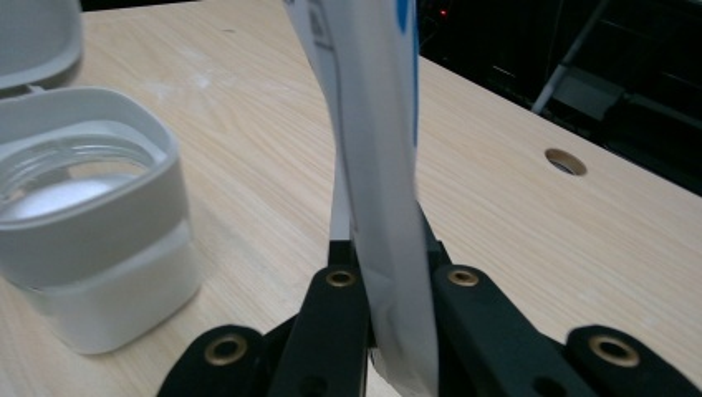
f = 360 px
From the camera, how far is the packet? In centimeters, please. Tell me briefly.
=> The estimated depth of the packet from the camera is 5.6 centimetres.
